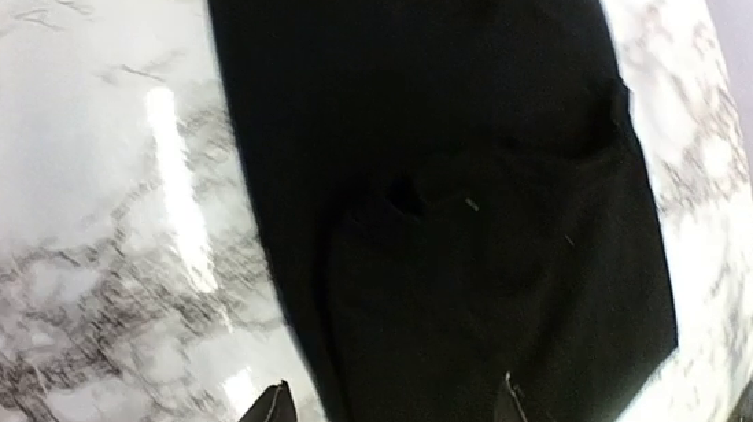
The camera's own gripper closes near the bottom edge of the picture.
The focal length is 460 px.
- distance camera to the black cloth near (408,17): 21.6 cm.
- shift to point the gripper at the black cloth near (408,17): Right 0.7 cm, up 6.3 cm.
